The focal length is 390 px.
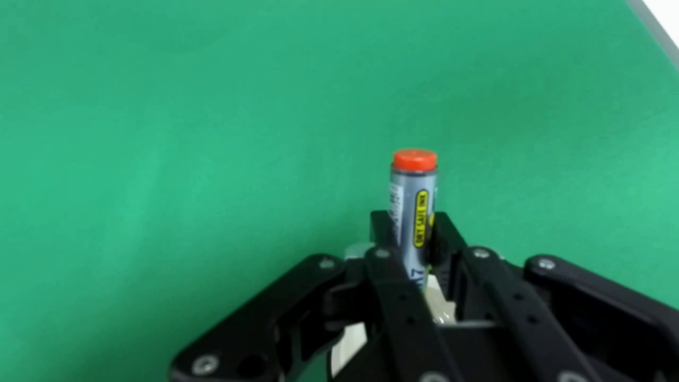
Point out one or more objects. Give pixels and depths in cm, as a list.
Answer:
- grey marker (416, 206): 15.3 cm

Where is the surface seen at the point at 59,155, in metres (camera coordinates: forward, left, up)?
(0.335, 0.243, 0.032)

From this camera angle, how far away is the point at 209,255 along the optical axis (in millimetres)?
307

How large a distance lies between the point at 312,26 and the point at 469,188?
19.9 cm

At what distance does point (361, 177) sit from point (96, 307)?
0.230m

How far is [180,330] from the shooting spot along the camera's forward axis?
295 mm

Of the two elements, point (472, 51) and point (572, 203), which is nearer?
point (572, 203)

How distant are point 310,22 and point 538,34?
0.199 meters

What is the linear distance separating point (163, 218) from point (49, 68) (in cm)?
18.8

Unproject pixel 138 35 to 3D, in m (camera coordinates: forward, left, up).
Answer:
(0.359, 0.188, 0.145)

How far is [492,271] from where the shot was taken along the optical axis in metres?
0.114

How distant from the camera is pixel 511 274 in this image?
11.2 centimetres

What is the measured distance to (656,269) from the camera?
285mm

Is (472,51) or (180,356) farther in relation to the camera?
(472,51)

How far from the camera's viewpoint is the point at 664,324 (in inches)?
3.69

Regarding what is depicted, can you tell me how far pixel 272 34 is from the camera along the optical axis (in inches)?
13.83

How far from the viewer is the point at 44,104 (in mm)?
349

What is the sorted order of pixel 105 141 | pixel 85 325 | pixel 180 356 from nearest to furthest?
pixel 180 356
pixel 85 325
pixel 105 141
